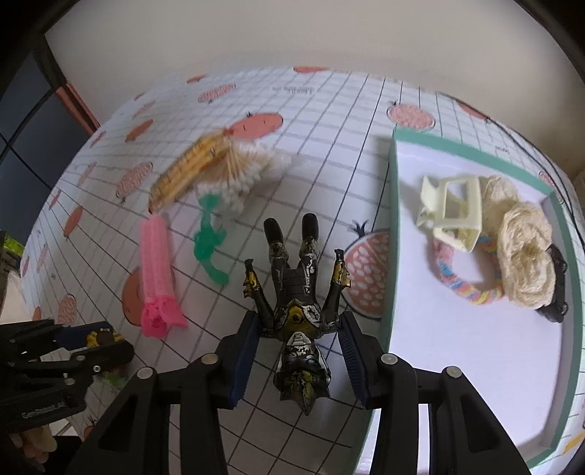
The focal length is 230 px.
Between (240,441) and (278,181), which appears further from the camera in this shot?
(278,181)

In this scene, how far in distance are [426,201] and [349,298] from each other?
8.5cm

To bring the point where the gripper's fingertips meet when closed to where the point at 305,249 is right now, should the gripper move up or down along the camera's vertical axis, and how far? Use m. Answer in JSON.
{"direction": "up", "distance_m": 0.042}

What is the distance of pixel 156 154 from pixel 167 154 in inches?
1.16

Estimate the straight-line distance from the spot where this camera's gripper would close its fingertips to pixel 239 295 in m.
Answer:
0.050

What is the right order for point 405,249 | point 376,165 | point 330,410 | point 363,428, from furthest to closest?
point 376,165 > point 405,249 > point 330,410 > point 363,428

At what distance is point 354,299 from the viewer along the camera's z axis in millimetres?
144

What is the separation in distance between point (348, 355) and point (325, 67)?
43.7cm

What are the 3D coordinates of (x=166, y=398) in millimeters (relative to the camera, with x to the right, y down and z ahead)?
(-47, 51, 60)

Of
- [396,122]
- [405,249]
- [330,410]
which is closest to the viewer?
[330,410]

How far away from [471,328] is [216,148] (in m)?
0.230

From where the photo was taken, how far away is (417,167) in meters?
0.176

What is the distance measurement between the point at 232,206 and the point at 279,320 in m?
0.096

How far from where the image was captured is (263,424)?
0.386ft

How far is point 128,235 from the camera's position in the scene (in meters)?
0.198

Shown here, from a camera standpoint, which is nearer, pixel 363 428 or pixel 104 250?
pixel 363 428

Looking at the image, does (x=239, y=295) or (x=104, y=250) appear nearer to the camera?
(x=239, y=295)

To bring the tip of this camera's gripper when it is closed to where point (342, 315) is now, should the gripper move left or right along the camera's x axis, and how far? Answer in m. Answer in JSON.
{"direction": "right", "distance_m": 0.023}

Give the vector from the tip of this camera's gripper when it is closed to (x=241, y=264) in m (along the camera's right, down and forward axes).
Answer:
(-0.042, -0.032, 0.036)

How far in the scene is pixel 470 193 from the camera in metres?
0.115

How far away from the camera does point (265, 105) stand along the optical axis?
0.836 ft

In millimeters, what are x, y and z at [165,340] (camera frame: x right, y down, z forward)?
(-104, 66, 148)

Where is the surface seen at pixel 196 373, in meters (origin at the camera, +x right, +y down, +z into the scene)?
(-0.036, 0.042, 0.068)

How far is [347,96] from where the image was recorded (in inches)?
9.56

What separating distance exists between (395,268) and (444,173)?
13.3 centimetres

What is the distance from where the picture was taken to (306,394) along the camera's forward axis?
8.8 centimetres

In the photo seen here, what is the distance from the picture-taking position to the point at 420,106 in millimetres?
223
